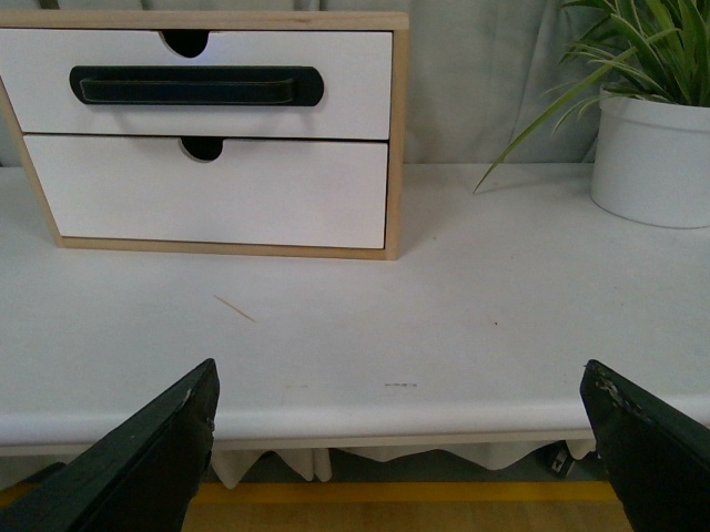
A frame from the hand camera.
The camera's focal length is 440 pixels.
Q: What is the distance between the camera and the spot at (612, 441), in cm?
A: 8.8
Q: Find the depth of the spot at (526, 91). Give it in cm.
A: 61.2
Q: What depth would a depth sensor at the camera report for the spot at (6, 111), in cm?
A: 37.0
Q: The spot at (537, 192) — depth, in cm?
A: 58.1
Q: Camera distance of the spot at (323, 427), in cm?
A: 27.0
